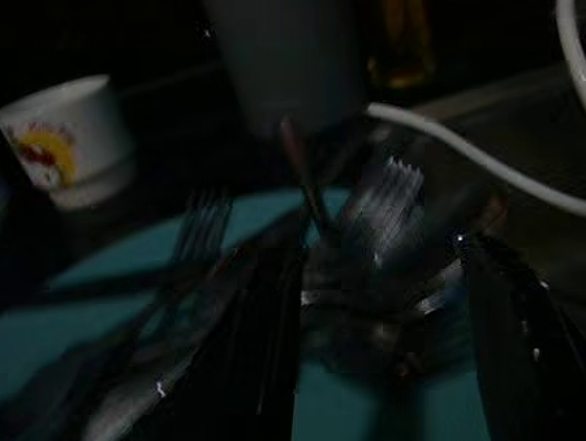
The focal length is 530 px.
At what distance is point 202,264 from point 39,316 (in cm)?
7.6

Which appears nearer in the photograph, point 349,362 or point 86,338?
point 349,362

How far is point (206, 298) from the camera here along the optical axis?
233 mm

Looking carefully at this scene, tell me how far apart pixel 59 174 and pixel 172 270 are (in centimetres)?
19.4

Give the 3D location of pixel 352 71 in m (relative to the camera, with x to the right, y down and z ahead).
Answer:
(0.048, -0.122, 0.425)

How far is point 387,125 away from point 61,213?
0.27m

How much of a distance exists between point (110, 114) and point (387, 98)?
233 millimetres

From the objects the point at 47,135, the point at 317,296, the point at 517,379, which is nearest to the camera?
the point at 517,379

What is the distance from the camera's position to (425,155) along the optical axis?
0.44m

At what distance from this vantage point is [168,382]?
20.1cm

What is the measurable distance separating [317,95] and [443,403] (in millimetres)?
302

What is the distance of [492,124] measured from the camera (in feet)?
1.50

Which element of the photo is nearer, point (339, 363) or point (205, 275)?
point (339, 363)

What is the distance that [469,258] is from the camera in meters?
0.10

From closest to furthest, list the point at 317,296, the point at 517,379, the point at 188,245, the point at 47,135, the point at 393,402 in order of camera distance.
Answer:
1. the point at 517,379
2. the point at 393,402
3. the point at 317,296
4. the point at 188,245
5. the point at 47,135

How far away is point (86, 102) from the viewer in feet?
1.29

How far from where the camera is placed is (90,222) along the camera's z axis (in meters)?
0.40

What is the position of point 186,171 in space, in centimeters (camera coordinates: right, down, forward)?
(-8.4, -3.9, 43.2)

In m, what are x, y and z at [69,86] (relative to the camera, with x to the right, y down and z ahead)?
(-0.179, -0.108, 0.438)

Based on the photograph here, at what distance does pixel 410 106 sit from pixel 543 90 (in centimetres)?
12.4

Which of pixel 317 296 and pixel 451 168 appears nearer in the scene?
pixel 317 296

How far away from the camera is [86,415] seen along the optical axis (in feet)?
0.66

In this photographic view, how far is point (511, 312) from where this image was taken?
7.8 centimetres
